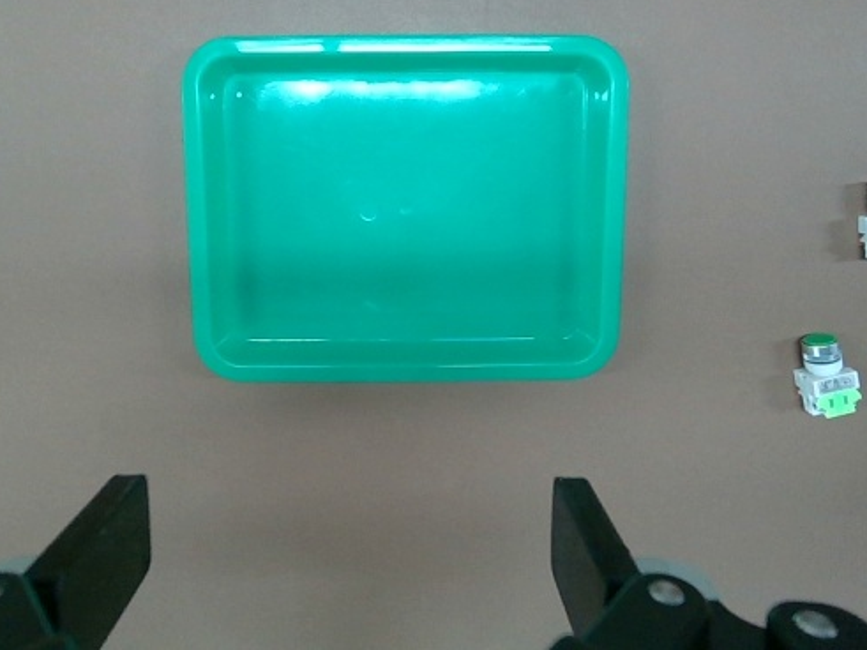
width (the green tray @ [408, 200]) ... 33.1 cm
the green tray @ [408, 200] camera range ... 54.7 cm
